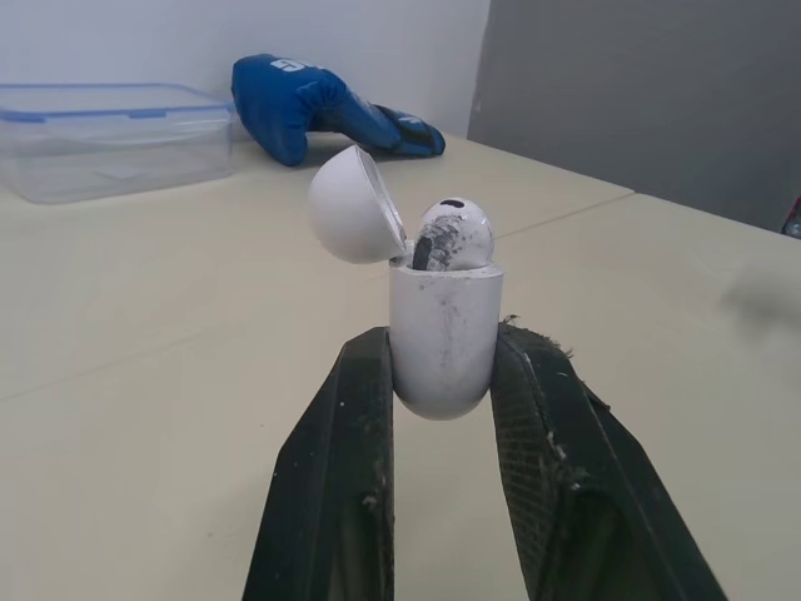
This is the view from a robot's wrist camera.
### Distance of the earbud from the lens, in cm?
8.2

### Give your best guess for how wide the lid seen at (x=354, y=215) is. Give it in cm.
1.4

### what depth is the lid seen at (x=354, y=215) at
Give it in cm.
8.1

### Does the earbud measure wider than 3 cm across?
Nope.

